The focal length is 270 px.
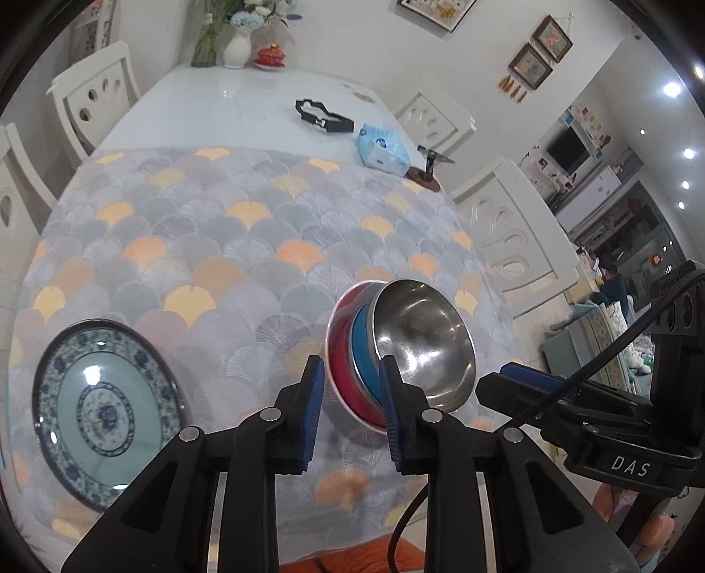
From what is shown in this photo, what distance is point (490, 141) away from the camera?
120.6 cm

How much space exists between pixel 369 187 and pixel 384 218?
7.5cm

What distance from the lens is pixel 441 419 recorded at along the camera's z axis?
0.246ft

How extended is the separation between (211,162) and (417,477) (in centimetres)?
50.7

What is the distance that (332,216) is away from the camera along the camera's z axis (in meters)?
0.385

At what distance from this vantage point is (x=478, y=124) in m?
1.106

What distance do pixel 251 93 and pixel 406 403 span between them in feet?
2.559

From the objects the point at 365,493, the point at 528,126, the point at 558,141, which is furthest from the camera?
the point at 558,141

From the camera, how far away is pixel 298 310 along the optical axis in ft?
0.950

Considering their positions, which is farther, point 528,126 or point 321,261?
point 528,126

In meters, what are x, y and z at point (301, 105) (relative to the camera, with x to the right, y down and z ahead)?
(-0.118, -0.463, 0.540)

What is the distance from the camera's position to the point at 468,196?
633 millimetres

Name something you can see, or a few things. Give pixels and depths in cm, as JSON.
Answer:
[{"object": "steel bowl", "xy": [425, 339], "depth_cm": 23.1}, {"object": "blue bowl", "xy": [363, 352], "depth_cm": 18.2}, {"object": "tissue pack", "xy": [380, 149], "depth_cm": 48.4}, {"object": "white table", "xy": [229, 105], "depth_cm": 47.3}, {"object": "scalloped patterned cloth", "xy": [247, 246], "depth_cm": 30.3}, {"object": "red bowl", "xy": [341, 352], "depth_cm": 19.4}]

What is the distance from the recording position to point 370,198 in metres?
0.440

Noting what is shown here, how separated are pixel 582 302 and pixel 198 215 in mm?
3502

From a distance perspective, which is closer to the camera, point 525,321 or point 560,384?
point 560,384

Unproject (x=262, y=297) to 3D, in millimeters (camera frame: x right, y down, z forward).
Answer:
(-93, 4, 281)

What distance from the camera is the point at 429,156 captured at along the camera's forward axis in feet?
1.814
